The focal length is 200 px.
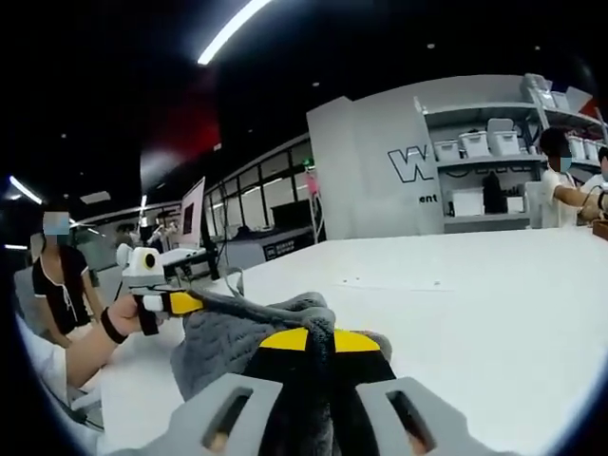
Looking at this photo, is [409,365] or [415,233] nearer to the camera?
[409,365]

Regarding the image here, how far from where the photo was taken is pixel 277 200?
4.449 m

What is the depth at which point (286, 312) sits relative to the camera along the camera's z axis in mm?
156

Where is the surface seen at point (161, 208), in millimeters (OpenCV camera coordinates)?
(-5060, -966, 5185)

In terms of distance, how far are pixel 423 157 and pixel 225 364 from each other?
2.824 metres

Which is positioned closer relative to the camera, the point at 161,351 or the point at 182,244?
the point at 161,351

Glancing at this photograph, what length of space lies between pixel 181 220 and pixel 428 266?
37.78 inches

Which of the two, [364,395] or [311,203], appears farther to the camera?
[311,203]

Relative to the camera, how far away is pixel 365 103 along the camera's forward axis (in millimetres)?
2430

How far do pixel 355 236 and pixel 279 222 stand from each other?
111.51 inches

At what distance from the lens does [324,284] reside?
0.510 meters

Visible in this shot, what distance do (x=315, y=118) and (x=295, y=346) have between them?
10.705 feet

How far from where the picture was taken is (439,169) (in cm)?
192.0

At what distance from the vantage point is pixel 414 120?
2130 mm

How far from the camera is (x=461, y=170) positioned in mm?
1943

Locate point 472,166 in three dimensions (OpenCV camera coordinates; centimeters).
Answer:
(196.3, -88.6, 182.2)

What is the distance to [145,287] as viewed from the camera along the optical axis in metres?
0.233

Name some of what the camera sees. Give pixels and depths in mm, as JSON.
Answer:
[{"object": "towel", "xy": [228, 347], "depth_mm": 149}]
